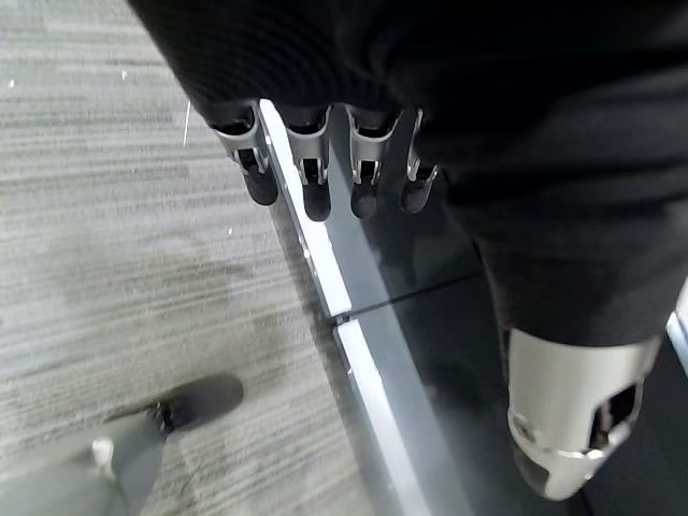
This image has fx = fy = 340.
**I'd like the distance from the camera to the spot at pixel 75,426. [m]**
0.446

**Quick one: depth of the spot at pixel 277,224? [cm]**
60.1

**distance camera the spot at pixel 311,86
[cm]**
7.1

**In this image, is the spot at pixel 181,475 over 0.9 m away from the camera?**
no

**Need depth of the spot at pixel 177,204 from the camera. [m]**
0.549

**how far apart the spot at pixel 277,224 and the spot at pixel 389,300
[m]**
0.251

